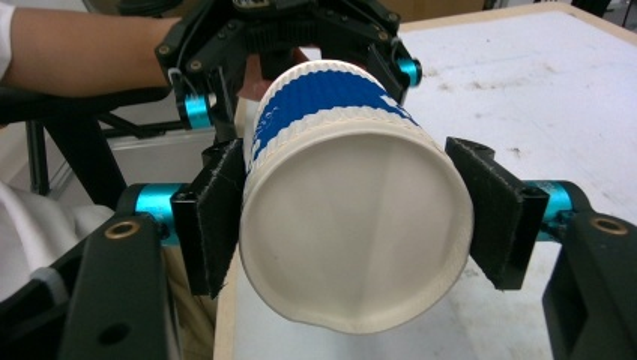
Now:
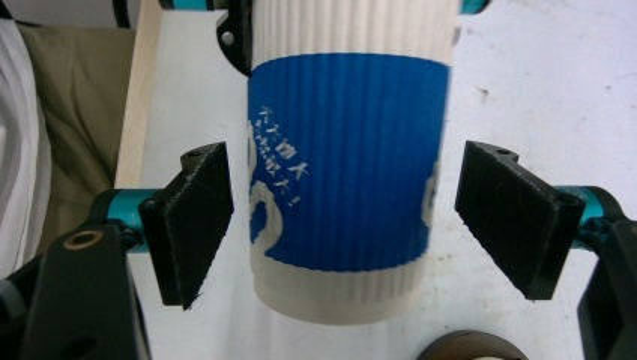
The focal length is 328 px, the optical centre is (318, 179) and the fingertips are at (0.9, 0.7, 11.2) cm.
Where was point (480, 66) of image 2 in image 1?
[500, 134]
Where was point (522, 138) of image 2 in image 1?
[578, 173]
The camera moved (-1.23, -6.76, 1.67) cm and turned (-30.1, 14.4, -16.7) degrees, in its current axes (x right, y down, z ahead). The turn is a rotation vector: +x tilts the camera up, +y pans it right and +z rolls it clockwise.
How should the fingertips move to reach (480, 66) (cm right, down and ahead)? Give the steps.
Match in image 1: (500, 134)
Lens distortion: small
Without the rotation = (500, 134) rotated by (30.1, -14.4, 16.7) degrees = (457, -2)
Parallax in y = -2 − 66 = -68 px
Pixels from centre = -2 − 179 = -181 px
Depth = (focal length × move down − pixels from centre × move ahead) ÷ parallax = (328 × (-6.76) − (-181) × 1.67) ÷ (-68) = (-2217.28 − (-302.27)) ÷ (-68) = -1915.01 ÷ (-68) = 28.2 cm
Right of the camera = (x − centre x) × depth ÷ focal length = (480 − 318) × 28.2 ÷ 328 = 13.9 cm
Down from the camera = (y − centre y) × depth ÷ focal length = (66 − 179) × 28.2 ÷ 328 = -9.7 cm
Offset = (right, down, depth) − fingertips = (13.9, -9.7, 28.2) − (0.9, 0.7, 11.2) = (13.0, -10.4, 17.0) cm
Between the fingers? no
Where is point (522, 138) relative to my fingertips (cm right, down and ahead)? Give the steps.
Match in image 1: (578, 173)
Lens distortion: small
Without the rotation = (578, 173) rotated by (30.1, -14.4, 16.7) degrees = (496, 64)
Parallax in y = 64 − 138 = -74 px
Pixels from centre = 64 − 179 = -115 px
Depth = (focal length × move down − pixels from centre × move ahead) ÷ parallax = (328 × (-6.76) − (-115) × 1.67) ÷ (-74) = (-2217.28 − (-192.05)) ÷ (-74) = -2025.23 ÷ (-74) = 27.4 cm
Right of the camera ≈ 17.2 cm
Down from the camera ≈ -3.4 cm
Offset = (right, down, depth) − fingertips = (17.2, -3.4, 27.4) − (0.9, 0.7, 11.2) = (16.3, -4.1, 16.2) cm
Between the fingers? no
